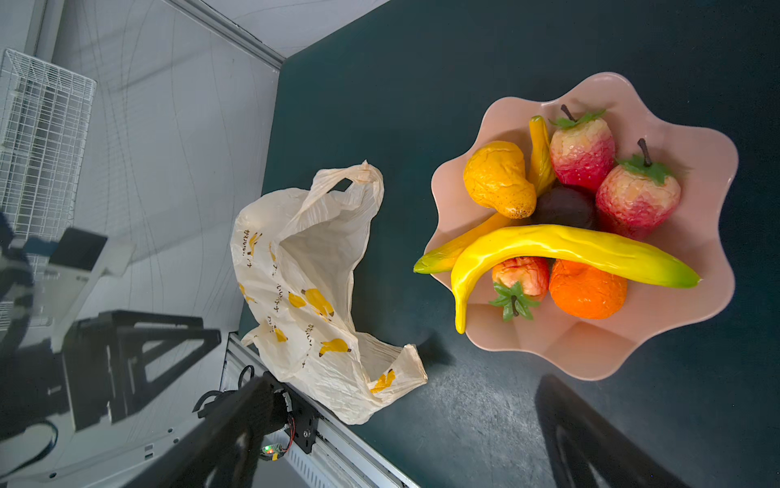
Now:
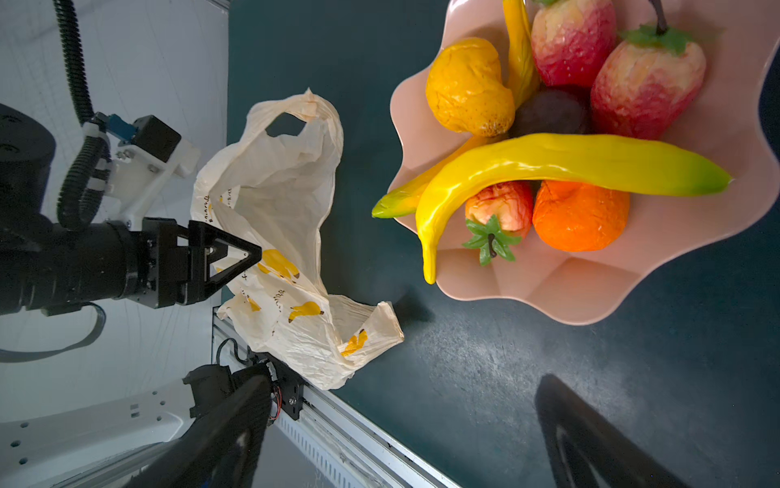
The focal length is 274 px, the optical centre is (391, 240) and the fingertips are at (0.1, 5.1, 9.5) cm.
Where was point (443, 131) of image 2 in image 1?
[474, 205]
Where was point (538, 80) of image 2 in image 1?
[553, 176]
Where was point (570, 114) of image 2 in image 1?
[580, 210]
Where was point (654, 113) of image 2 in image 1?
[644, 220]
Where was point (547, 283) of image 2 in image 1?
[560, 342]
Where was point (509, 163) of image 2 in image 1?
[533, 244]
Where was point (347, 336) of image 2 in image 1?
[376, 375]
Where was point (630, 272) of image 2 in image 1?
[628, 339]
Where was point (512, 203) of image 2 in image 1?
[533, 272]
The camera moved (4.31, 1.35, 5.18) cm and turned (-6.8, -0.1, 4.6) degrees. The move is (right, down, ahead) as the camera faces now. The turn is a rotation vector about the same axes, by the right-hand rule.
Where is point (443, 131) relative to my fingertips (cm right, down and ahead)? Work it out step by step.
Same point in image 1: (474, 205)
Lens distortion: small, but non-square pixels can throw off triangulation
Depth by eye ≈ 28.8 cm
Right of the camera ≈ 5.5 cm
Down from the camera ≈ -10.7 cm
From the fingertips = (right, down, depth) − fingertips = (5.5, -10.7, 28.8) − (0.1, 5.1, 9.5) = (5.4, -15.8, 19.3) cm
If I closed now, would that point be between the fingertips? no
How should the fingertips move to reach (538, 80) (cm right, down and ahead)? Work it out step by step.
Same point in image 1: (553, 176)
Lens distortion: small, but non-square pixels can throw off triangulation
Depth by eye ≈ 21.3 cm
Right of the camera ≈ 11.4 cm
Down from the camera ≈ -11.7 cm
From the fingertips = (right, down, depth) − fingertips = (11.4, -11.7, 21.3) − (0.1, 5.1, 9.5) = (11.3, -16.8, 11.8) cm
If I closed now, would that point be between the fingertips? no
